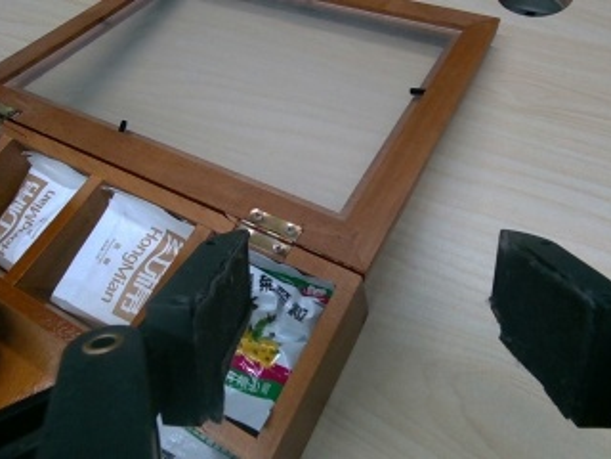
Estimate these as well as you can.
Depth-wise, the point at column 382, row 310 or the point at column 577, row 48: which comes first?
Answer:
The point at column 382, row 310.
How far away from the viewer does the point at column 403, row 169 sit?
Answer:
7.0 inches.
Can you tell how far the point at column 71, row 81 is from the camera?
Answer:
12.3 inches.
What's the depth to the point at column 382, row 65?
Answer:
10.3 inches.
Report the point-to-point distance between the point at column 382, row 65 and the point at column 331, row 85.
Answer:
1.4 inches.
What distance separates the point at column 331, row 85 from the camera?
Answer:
10.3 inches.
